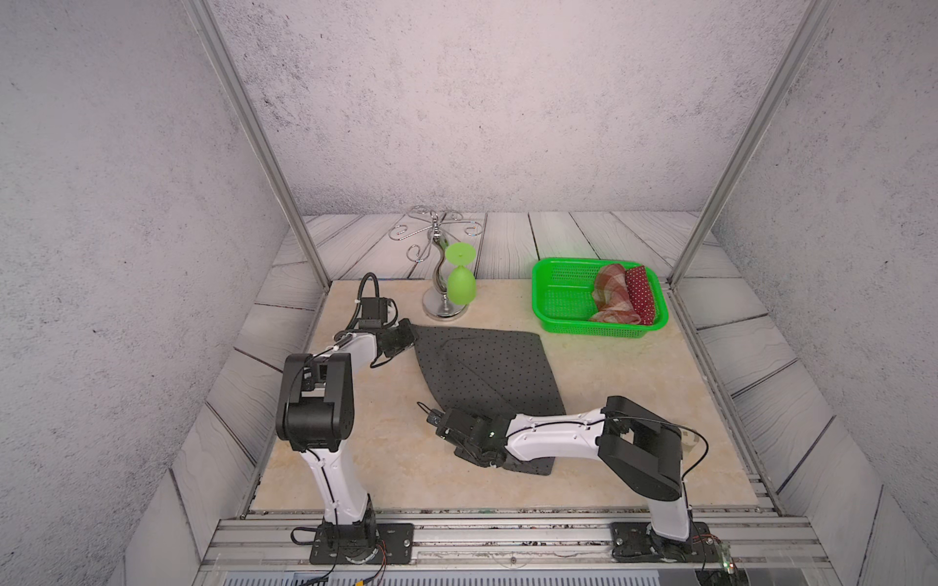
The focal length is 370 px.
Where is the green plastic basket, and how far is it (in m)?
(563, 302), 1.179 m
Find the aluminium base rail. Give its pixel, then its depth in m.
(515, 553), 0.737 m
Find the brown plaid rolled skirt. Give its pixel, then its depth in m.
(611, 294), 1.062 m
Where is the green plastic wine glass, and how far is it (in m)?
(462, 285), 1.012 m
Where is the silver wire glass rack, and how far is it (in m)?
(437, 305), 1.167 m
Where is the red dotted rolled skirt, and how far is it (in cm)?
(639, 293), 107.1 cm
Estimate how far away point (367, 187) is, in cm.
101.5
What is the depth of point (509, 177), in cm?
99.9
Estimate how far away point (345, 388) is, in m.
0.539
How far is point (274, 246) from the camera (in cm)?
98.7
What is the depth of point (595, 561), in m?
0.733
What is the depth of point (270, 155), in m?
0.923
